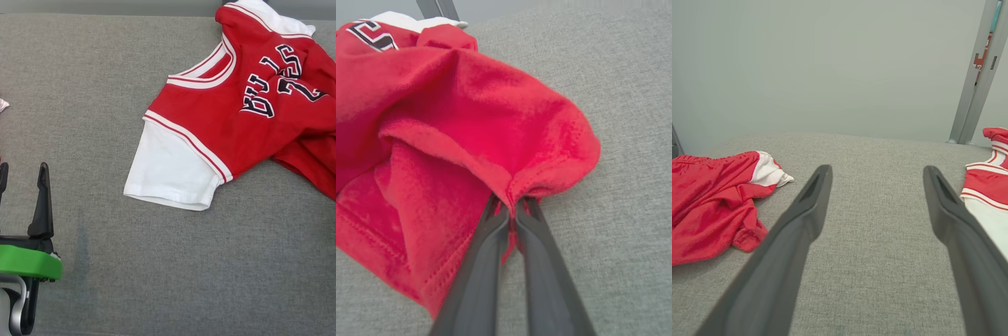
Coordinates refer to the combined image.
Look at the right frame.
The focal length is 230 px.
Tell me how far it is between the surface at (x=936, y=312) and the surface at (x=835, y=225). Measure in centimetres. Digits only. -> 11.8
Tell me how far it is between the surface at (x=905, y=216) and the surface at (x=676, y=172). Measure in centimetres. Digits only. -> 27.0
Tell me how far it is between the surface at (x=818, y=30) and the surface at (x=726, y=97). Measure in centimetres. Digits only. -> 36.7
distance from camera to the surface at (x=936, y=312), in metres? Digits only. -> 0.170
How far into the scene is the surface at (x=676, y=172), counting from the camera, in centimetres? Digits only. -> 28.7
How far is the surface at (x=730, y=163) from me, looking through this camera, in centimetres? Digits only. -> 27.2
